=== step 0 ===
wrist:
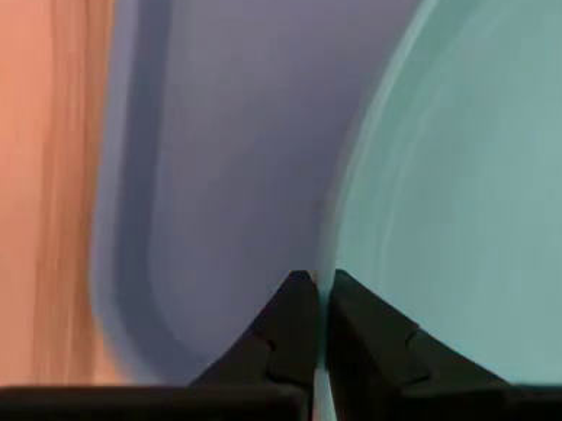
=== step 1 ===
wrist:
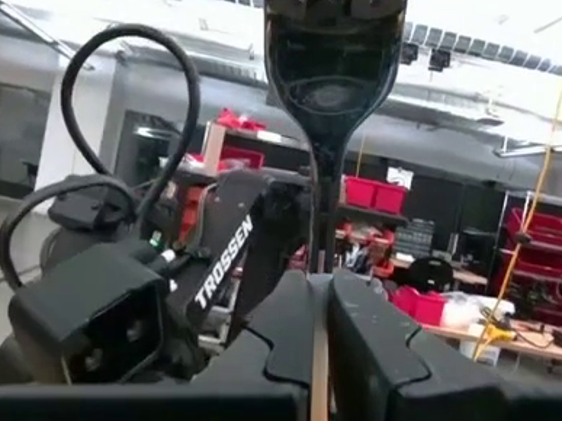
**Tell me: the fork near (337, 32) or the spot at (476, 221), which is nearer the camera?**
the fork near (337, 32)

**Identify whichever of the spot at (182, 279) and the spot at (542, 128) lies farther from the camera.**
the spot at (542, 128)

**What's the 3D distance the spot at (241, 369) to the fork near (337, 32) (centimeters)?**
roughly 7.2 centimetres

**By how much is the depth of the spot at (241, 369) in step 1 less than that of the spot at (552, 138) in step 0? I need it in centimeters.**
6.4 centimetres

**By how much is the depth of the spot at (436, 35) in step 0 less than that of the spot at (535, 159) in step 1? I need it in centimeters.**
482.0 centimetres

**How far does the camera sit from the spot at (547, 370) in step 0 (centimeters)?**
roughly 13.4 centimetres

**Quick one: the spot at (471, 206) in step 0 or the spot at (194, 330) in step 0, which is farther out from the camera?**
the spot at (194, 330) in step 0

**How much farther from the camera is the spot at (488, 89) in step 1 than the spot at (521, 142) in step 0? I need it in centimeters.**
450.3 centimetres

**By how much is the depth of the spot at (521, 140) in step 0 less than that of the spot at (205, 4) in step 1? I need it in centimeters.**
408.8 centimetres

